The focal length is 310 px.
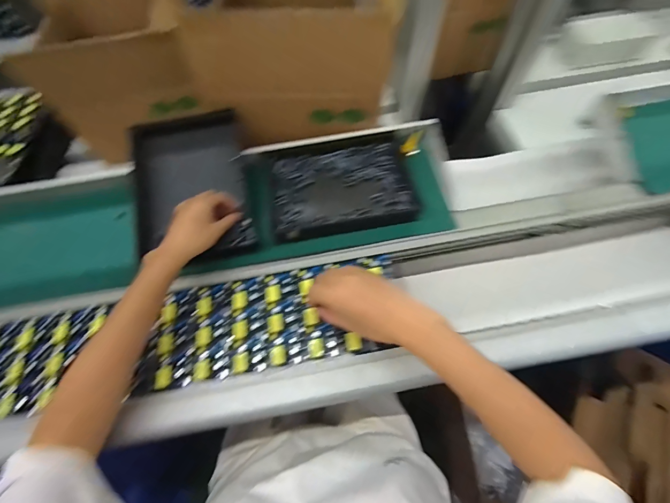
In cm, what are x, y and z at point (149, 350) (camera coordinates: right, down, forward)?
(-24.8, 13.2, 41.5)

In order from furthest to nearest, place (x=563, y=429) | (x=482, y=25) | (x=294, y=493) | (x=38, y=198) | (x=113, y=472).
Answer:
(x=482, y=25) → (x=38, y=198) → (x=113, y=472) → (x=294, y=493) → (x=563, y=429)

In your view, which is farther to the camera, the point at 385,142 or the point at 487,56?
the point at 487,56

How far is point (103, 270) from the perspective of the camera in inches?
20.39

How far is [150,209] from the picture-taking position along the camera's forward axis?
0.462m

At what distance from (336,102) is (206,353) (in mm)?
402

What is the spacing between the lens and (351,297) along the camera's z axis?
32.9 centimetres

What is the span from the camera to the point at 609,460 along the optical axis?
2.264 ft

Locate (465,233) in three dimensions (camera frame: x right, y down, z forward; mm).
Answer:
(200, -28, 474)

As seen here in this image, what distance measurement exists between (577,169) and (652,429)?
569 millimetres

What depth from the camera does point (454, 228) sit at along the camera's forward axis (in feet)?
1.565

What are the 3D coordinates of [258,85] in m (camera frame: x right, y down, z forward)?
(-0.112, -0.244, 0.457)

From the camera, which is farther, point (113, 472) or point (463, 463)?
point (463, 463)

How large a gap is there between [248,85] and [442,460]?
1.096 metres

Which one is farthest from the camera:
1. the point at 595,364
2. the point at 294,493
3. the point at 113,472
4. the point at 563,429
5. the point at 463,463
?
the point at 463,463

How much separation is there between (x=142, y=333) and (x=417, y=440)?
44.8 cm

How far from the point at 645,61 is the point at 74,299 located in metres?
1.402

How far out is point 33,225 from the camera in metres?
0.506

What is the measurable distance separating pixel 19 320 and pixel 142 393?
0.728 feet

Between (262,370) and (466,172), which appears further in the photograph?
(466,172)

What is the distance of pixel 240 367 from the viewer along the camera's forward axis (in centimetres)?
39.4

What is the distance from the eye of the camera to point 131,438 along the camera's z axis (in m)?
0.364

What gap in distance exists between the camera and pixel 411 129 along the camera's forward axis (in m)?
0.525
